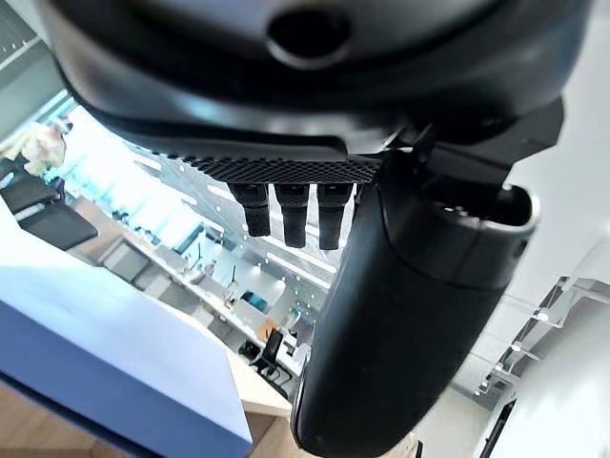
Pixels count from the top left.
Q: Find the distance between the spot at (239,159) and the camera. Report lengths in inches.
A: approximately 2.9 inches
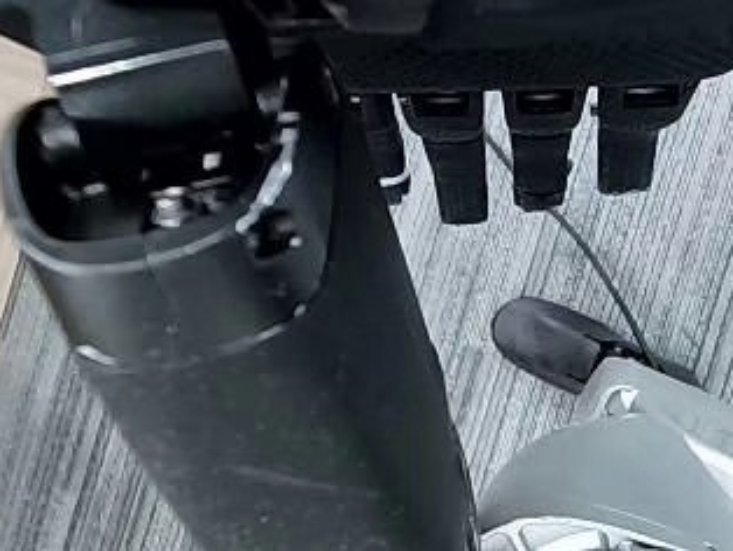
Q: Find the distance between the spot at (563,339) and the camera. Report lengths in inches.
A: approximately 21.1 inches
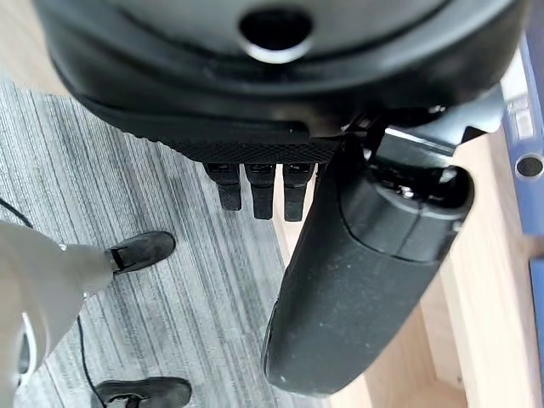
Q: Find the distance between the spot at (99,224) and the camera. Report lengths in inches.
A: approximately 20.3 inches
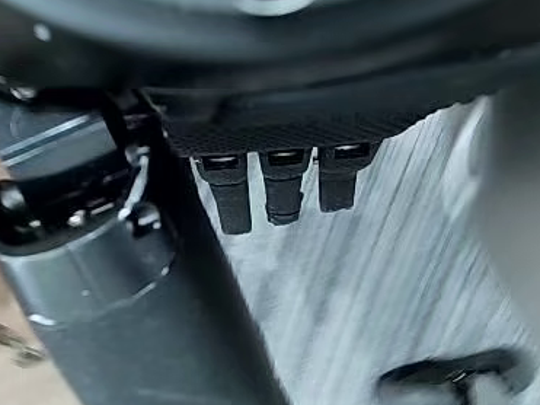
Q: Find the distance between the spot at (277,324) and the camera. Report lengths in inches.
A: approximately 24.4 inches
